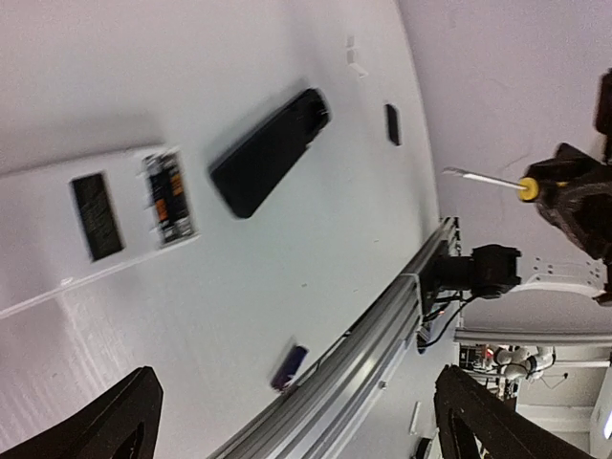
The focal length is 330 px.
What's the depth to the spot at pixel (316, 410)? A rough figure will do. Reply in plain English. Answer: It's roughly 258 mm from the lens.
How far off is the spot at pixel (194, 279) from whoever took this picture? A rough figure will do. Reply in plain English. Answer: Approximately 186 mm.
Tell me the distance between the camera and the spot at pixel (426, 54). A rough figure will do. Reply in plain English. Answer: I'd estimate 616 mm.
